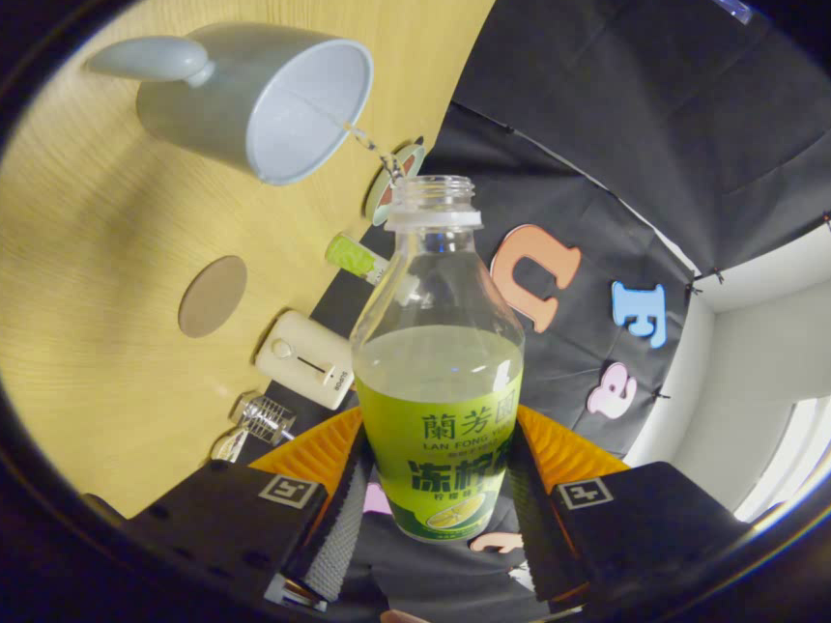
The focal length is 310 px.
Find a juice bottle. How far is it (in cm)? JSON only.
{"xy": [438, 331], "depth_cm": 9.8}
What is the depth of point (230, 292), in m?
0.299
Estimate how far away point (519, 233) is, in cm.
92.8
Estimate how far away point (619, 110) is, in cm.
72.3
